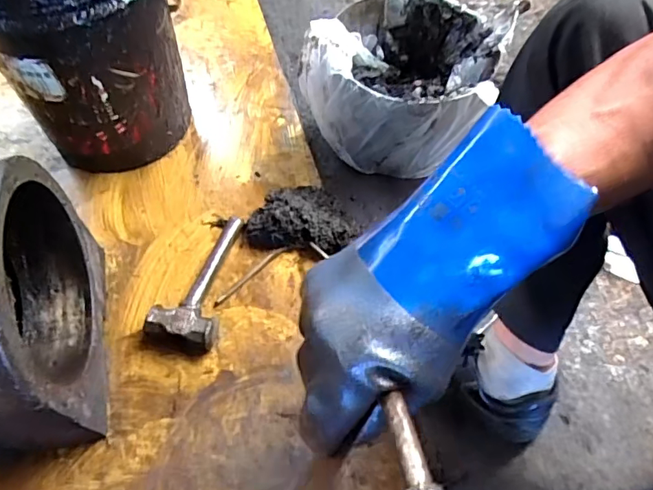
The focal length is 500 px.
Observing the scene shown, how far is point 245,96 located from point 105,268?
436mm

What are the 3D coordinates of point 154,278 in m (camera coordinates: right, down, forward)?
(-0.271, 0.051, 0.779)

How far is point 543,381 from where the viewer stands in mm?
601

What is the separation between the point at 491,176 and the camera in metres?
0.251

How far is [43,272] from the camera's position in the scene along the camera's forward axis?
693 mm

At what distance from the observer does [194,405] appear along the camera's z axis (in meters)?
0.679

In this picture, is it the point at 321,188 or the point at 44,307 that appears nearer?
the point at 44,307

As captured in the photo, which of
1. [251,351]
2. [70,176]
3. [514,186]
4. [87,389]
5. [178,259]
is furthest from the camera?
[70,176]

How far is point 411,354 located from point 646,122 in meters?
0.188

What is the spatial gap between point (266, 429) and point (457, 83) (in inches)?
24.07

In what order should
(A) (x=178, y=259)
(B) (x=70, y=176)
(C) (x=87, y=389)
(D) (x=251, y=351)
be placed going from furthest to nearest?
(B) (x=70, y=176) → (A) (x=178, y=259) → (D) (x=251, y=351) → (C) (x=87, y=389)

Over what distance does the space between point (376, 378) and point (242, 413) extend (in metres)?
0.471

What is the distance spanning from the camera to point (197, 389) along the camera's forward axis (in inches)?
27.21

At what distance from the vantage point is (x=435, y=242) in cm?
25.7

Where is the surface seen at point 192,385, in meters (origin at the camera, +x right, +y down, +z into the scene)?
(-0.185, 0.192, 0.695)

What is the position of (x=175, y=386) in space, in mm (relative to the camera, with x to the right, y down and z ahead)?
(-208, 193, 693)

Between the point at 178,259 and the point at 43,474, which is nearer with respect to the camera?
the point at 43,474

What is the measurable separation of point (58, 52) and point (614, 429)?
0.891 m

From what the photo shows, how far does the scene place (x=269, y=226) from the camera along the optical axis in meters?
0.781

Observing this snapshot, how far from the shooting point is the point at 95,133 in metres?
0.794

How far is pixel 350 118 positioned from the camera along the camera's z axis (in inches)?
31.07

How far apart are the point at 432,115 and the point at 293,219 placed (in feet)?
0.877

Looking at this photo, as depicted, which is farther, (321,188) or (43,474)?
(321,188)
